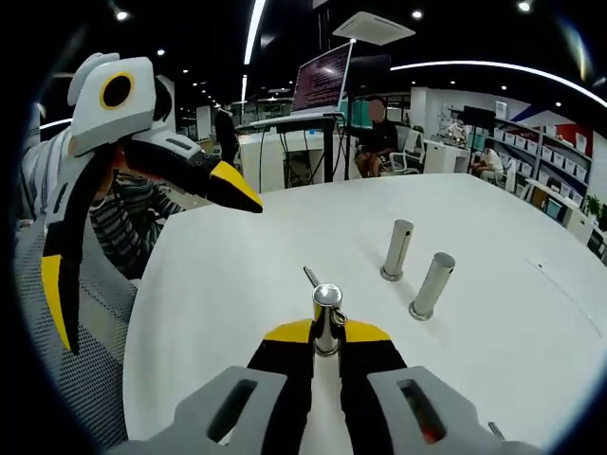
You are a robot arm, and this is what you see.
> Which is the more distant of the spot at (223, 273) and the spot at (157, 328)?
[a] the spot at (223, 273)
[b] the spot at (157, 328)
[a]
> How far are the spot at (392, 169) and the spot at (157, 328) from each other?
[a] 942 mm
[b] 3690 mm
[c] 2341 mm
[d] 1485 mm
[c]
> the depth at the spot at (461, 316)?
[a] 149 mm
[b] 43 mm
[c] 80 mm
[a]
> Please determine how far apart the spot at (473, 154) and the spot at (223, 273) are.
[a] 4232 mm
[b] 7229 mm
[a]
